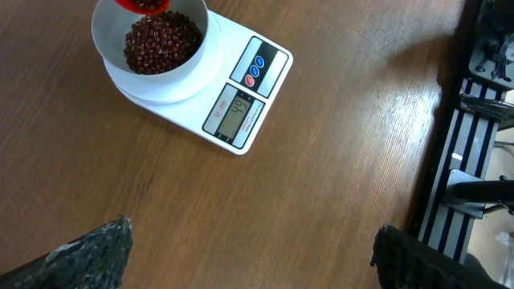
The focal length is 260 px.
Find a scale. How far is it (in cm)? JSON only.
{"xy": [217, 103], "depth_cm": 32.2}
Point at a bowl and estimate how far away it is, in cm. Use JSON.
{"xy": [113, 21], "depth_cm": 28.8}
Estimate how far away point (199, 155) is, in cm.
33.2
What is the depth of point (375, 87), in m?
0.358
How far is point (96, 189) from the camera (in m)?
0.320
